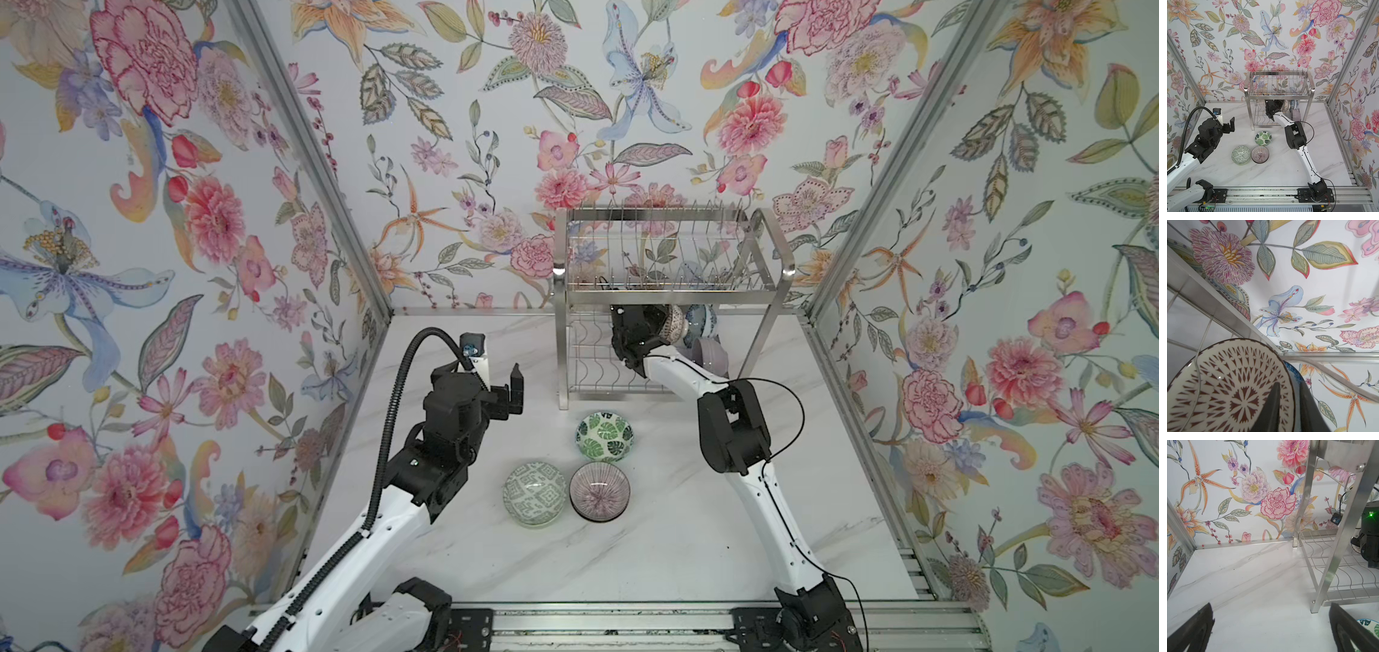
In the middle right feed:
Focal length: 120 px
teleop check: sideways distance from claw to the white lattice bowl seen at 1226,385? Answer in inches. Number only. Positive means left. 2.9
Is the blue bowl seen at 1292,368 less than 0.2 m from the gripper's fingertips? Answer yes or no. yes
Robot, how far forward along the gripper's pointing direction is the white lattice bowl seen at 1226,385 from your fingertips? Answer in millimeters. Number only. 33
